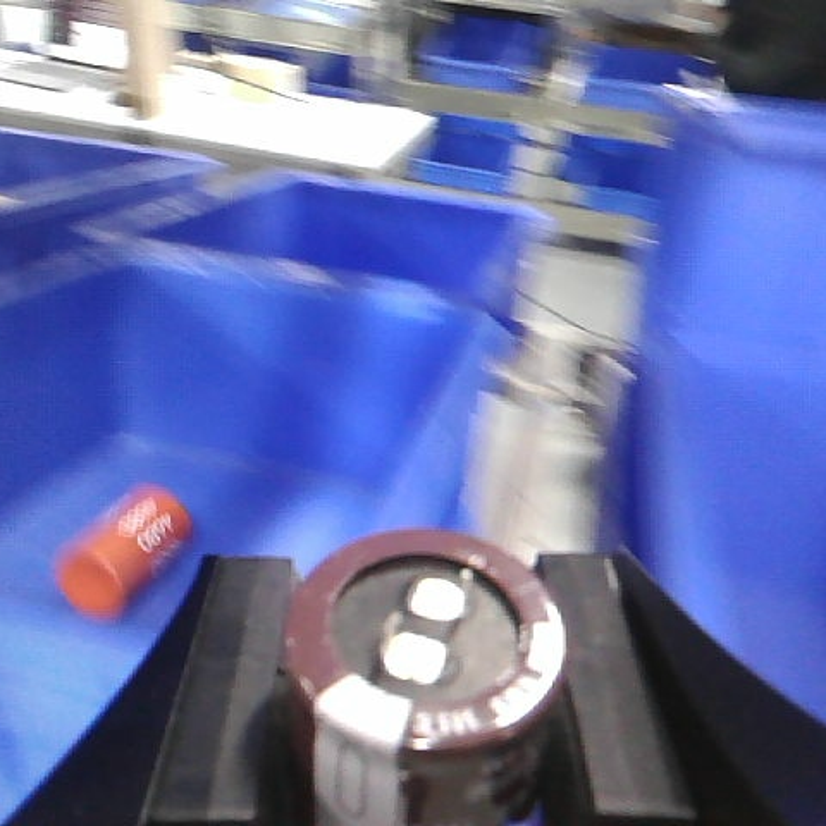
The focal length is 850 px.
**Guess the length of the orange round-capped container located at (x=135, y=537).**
0.089 m.

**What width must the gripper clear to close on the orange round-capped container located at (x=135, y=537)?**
0.044 m.

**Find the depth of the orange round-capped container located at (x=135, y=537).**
0.499 m.

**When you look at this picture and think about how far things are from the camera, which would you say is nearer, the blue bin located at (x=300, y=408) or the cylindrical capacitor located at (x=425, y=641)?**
The cylindrical capacitor.

